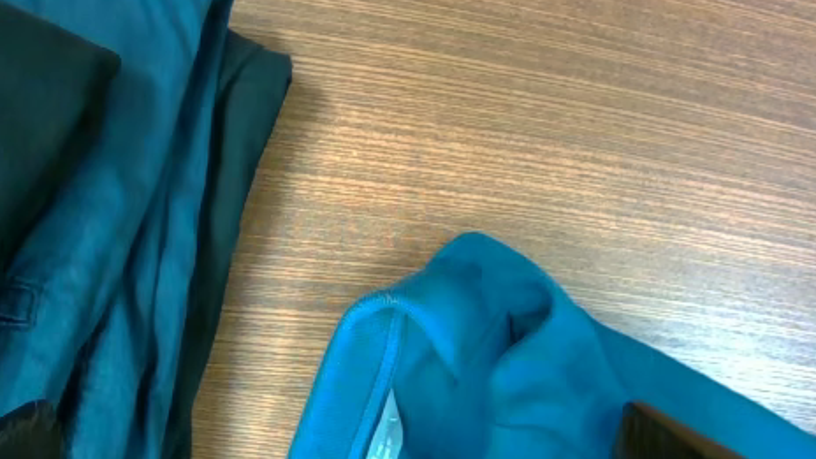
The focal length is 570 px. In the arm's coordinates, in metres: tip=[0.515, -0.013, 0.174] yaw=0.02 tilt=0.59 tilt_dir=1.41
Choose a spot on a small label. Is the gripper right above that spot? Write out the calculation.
Small label: pixel (386, 445)
Spot straight below the gripper: (293, 343)
Gap right in the picture ~ 0.041 m
Gap up in the picture ~ -0.043 m
Picture right, in the arm's axes = (cos(yaw), sin(yaw)) = (cos(0.02), sin(0.02)) = (1.000, 0.020)
Picture up, in the arm's axes = (-sin(yaw), cos(yaw)) = (-0.020, 1.000)
Move = gap right * picture right + gap up * picture up = 0.041 * (1.000, 0.020) + (-0.043) * (-0.020, 1.000) = (0.042, -0.042) m
Target = tip + move = (0.515, -0.013) + (0.042, -0.042) = (0.557, -0.055) m
Distance to move = sqrt(0.042**2 + (-0.042)**2) = 0.059 m
Lined up (within 0.02 m)? 0.059 >= 0.02, so no
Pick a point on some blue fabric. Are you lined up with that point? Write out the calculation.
Blue fabric: pixel (72, 335)
Spot straight below the gripper: (293, 343)
Gap right in the picture ~ -0.076 m
Gap up in the picture ~ 0.010 m
Picture right, in the arm's axes = (cos(yaw), sin(yaw)) = (cos(0.02), sin(0.02)) = (1.000, 0.020)
Picture up, in the arm's axes = (-sin(yaw), cos(yaw)) = (-0.020, 1.000)
Move = gap right * picture right + gap up * picture up = -0.076 * (1.000, 0.020) + 0.010 * (-0.020, 1.000) = (-0.076, 0.008) m
Target = tip + move = (0.515, -0.013) + (-0.076, 0.008) = (0.439, -0.005) m
Distance to move = sqrt((-0.076)**2 + 0.008**2) = 0.076 m
Lined up (within 0.02 m)? 0.076 >= 0.02, so no
